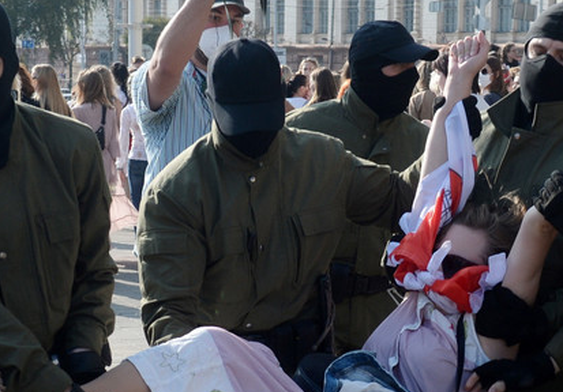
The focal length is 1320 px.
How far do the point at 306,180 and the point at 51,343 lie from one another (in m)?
1.05

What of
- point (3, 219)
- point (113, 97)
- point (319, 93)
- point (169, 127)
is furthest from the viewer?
point (113, 97)

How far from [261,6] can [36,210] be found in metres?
1.59

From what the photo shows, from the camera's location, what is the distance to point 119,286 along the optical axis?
13432mm

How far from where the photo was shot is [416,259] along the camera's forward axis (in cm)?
423

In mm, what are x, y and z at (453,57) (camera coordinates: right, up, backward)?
(603, 484, -4661)

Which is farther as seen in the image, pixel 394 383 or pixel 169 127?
pixel 169 127

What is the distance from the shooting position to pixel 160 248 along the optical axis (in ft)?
14.0

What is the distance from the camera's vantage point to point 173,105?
5.96 meters

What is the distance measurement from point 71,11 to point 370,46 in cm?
5295

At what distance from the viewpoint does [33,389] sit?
360 cm

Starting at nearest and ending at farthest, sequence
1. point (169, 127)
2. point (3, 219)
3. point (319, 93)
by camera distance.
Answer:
1. point (3, 219)
2. point (169, 127)
3. point (319, 93)

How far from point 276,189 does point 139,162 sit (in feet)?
30.5

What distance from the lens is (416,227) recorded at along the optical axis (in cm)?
431

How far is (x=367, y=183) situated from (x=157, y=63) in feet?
4.45

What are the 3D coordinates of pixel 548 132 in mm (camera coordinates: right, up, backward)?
(912, 216, -4516)

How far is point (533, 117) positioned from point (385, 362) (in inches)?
39.3

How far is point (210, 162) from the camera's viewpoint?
4419 mm

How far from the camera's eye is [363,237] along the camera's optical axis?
5137 mm

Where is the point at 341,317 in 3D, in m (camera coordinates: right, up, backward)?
(0.23, -0.47, -5.12)

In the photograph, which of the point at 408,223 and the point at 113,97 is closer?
the point at 408,223

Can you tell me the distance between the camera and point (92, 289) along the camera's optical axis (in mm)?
4093

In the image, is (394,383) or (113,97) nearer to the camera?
(394,383)
